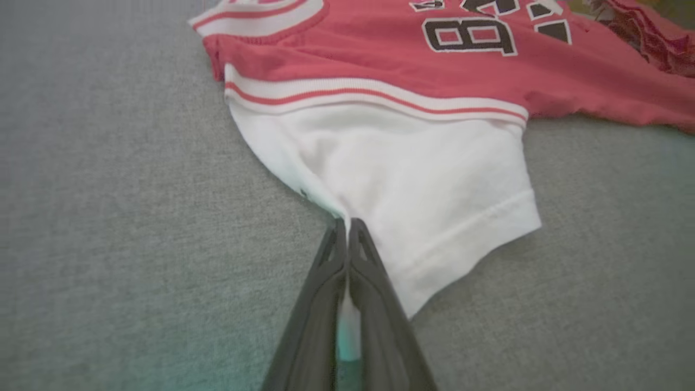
Estimate the distance that separates pixel (101, 295) and pixel (105, 18). Report lengths in cm. No need to be exact. Tell me briefly. Answer: ~19 cm
Estimate the distance that separates pixel (388, 260) and pixel (125, 281). Report lengths in cm. No need to be exact. Tell me briefly. Answer: ~9 cm
Estimate the distance that separates pixel (189, 347) and pixel (620, 228). Report lengths in cm. No need to be exact. Tell me briefly. Answer: ~21 cm
I'd like to know which is nearer the camera: pixel (435, 292) or pixel (620, 228). Answer in a sentence. Answer: Pixel (435, 292) is closest.
Am I right that pixel (101, 295) is closer to the camera than pixel (105, 18), or not? Return a boolean. Answer: true
I wonder if pixel (189, 347) is further away from the camera than pixel (388, 260). Return a boolean. Answer: false
What's the distance to pixel (125, 281) from the camera position in cm? No need to be exact. Tell me briefly. Answer: Estimated at 9 cm.
